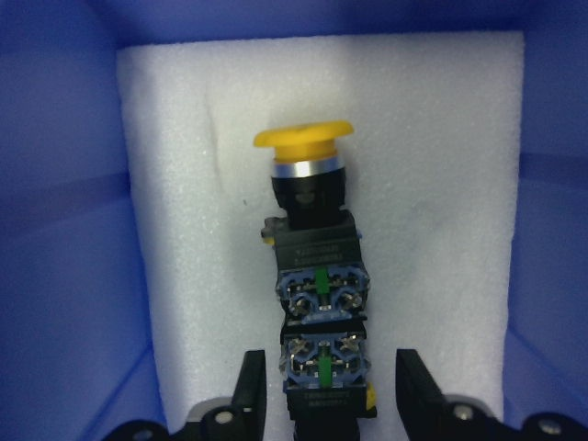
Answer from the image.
shift to point the fingers at the yellow button @ column 305, row 141	left by 1 cm; up by 9 cm
